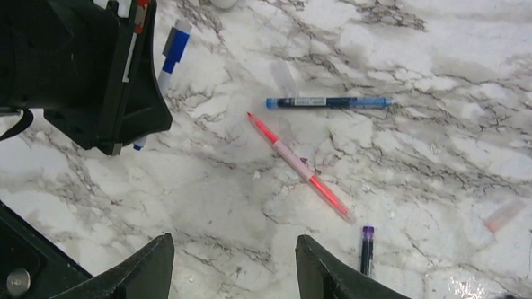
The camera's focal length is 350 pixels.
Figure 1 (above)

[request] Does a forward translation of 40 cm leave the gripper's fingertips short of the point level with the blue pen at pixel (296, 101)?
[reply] no
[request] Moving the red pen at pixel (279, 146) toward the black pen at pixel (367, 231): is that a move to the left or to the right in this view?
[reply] right
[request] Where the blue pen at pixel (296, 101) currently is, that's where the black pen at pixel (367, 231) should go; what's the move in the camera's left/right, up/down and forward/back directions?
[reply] 5.5 cm to the left; 12.1 cm up; 3.6 cm forward
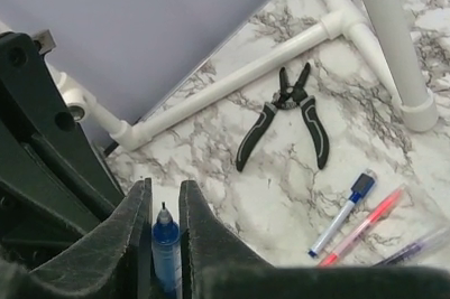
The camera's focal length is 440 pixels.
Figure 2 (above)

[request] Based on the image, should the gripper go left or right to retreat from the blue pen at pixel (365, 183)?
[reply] left
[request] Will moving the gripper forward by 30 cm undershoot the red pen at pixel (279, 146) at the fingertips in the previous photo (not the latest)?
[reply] no
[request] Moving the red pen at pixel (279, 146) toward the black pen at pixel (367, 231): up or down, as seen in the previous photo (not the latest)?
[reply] down
